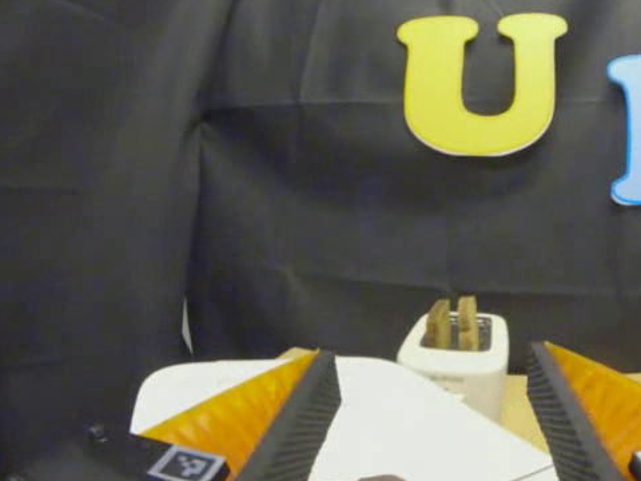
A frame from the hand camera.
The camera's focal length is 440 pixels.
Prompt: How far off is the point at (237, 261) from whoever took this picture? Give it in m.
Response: 1.022

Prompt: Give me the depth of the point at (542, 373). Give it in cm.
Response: 12.1

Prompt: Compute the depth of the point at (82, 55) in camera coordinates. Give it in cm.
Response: 69.3

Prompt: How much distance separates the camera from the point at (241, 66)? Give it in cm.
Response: 96.2

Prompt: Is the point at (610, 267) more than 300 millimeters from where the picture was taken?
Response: yes

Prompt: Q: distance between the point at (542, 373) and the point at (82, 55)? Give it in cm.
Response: 92.1

